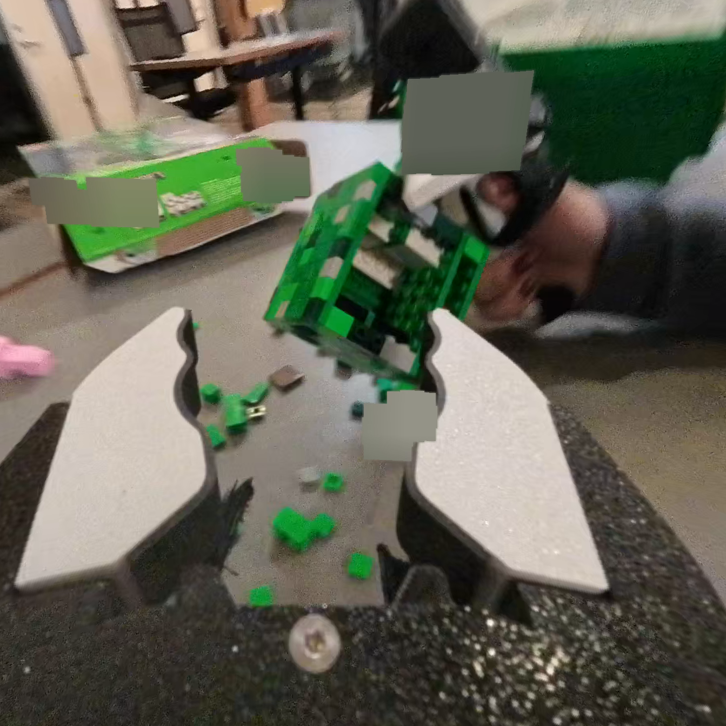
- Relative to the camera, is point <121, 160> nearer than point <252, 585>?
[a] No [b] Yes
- a
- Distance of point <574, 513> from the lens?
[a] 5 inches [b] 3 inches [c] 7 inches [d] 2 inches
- b
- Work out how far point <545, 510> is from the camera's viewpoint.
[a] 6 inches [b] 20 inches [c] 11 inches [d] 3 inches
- d
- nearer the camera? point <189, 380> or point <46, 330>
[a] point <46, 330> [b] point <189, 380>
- b
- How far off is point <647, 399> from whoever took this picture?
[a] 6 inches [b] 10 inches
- b
